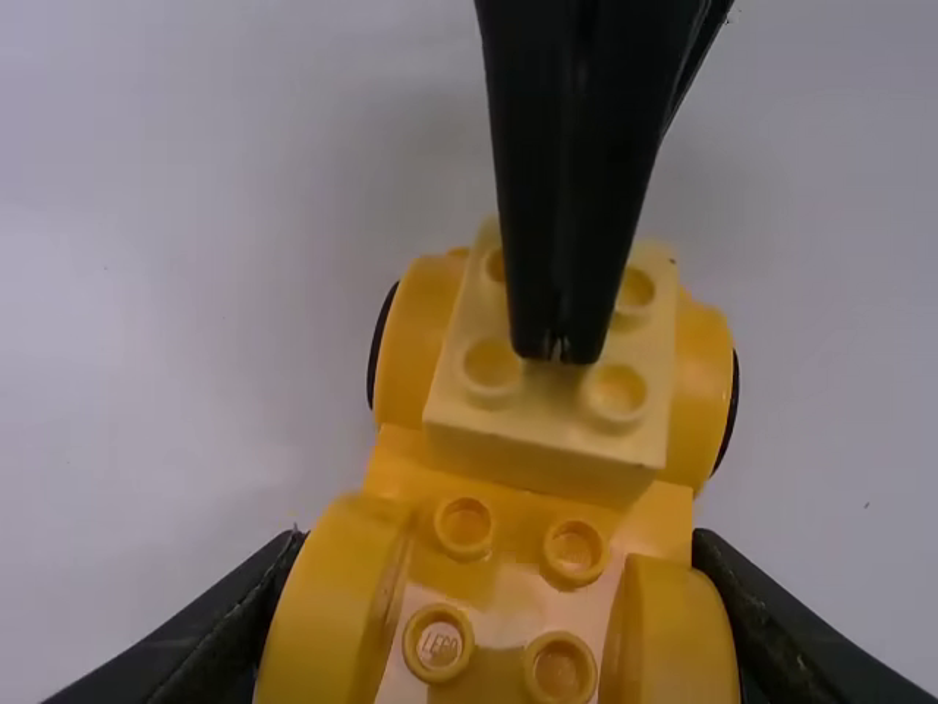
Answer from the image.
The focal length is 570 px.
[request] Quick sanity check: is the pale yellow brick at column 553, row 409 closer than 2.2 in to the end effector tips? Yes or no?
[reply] Yes.
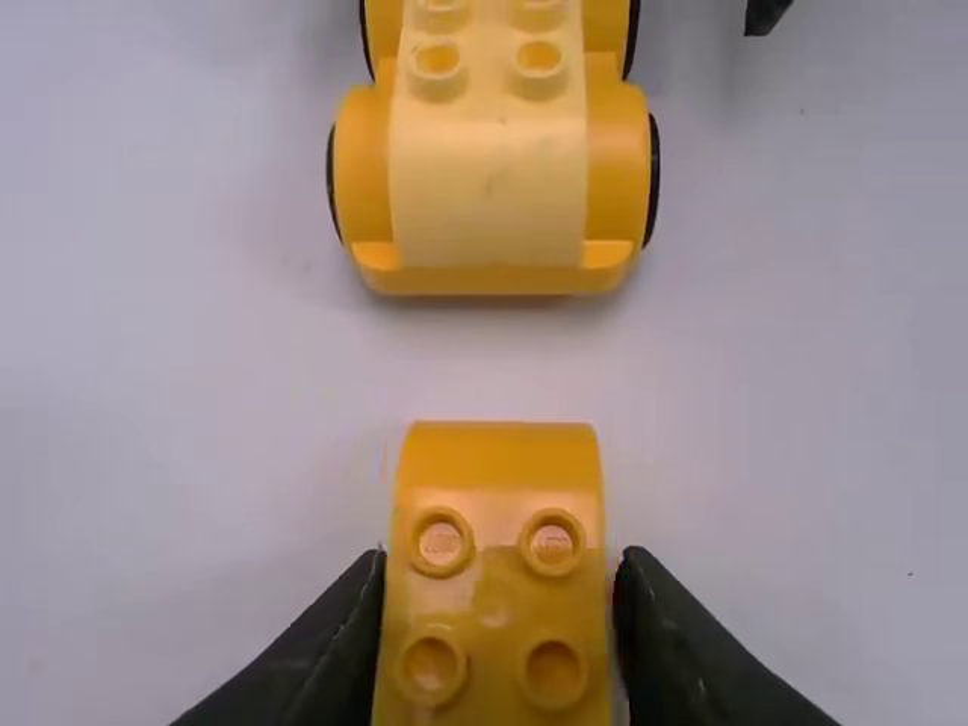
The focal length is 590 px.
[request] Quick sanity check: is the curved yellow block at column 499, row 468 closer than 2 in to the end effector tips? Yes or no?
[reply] Yes.
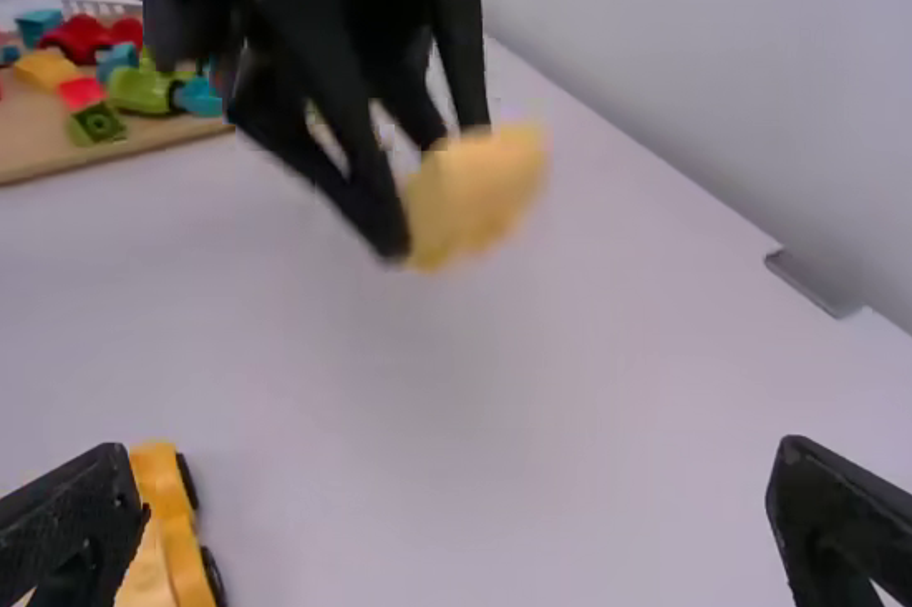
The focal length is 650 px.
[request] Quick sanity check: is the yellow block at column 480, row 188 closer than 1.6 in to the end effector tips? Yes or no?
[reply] No.
